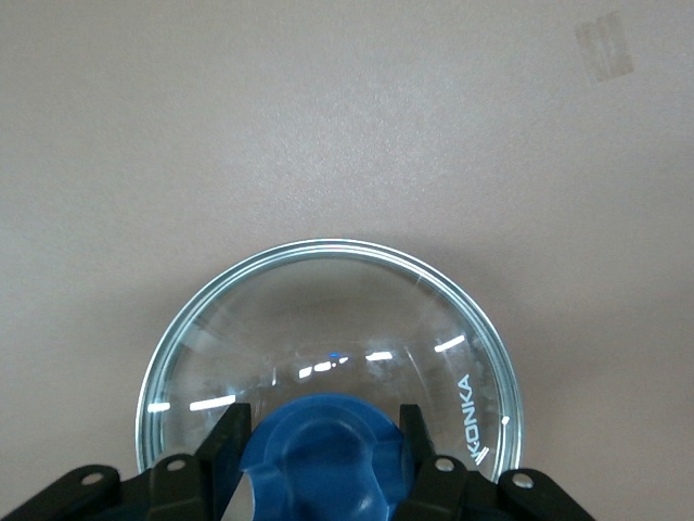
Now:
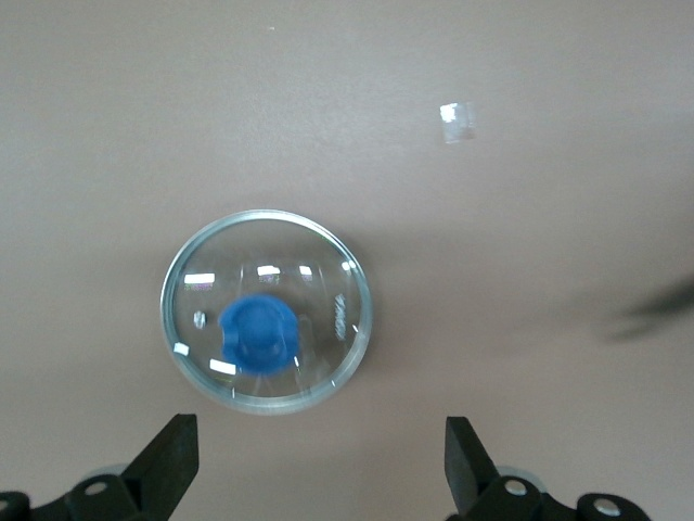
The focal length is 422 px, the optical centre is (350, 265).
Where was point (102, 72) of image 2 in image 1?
[17, 60]
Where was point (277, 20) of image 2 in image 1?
out of view
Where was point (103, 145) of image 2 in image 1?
[34, 179]
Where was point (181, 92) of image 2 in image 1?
[149, 73]
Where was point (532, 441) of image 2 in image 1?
out of view
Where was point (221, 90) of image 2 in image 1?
[212, 60]
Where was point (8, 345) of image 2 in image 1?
out of view
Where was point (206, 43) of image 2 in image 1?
out of view
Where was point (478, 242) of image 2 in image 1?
[666, 241]
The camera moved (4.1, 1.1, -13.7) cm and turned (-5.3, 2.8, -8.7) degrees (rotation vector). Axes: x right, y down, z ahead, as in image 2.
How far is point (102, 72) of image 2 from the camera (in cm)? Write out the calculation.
In image 1: (17, 60)
Lens distortion: small
Without the rotation = (17, 60) rotated by (5.3, -2.8, 8.7) degrees = (3, -56)
Shift in y = -56 - 72 = -128 px
Pixels from centre = -56 - 265 = -321 px
Depth = (focal length × move down - pixels from centre × move ahead) / shift = (422 × 1.1 - (-321) × (-13.7)) / (-128) = (464.2 - 4397.7) / (-128) = -3933.5 / (-128) = 30.7 cm
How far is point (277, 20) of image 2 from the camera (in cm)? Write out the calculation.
In image 1: out of view, so can't triangulate
Depth ≈ 31.1 cm
